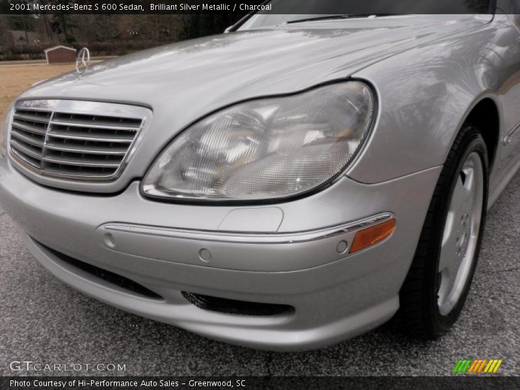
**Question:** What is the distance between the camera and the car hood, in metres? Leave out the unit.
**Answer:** 1.90

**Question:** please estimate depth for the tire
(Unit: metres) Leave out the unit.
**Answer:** 1.75

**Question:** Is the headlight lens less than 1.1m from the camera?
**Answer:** No

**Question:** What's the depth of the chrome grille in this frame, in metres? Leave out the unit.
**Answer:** 1.80

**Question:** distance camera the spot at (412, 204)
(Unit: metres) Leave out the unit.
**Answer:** 1.67

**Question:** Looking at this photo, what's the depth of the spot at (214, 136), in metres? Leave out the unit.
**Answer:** 1.66

